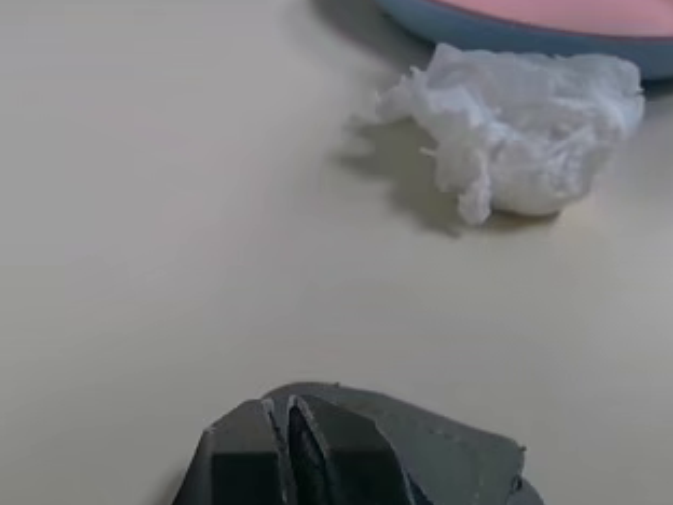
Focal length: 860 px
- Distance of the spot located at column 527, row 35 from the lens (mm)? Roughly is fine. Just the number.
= 358
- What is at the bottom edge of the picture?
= The dark gripper's fingers
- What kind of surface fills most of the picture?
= A plain, pale, smooth surface
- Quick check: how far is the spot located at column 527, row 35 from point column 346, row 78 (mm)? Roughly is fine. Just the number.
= 74
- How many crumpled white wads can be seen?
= There is one crumpled white wad.
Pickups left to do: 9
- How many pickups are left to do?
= There are 9 pickups left to do.
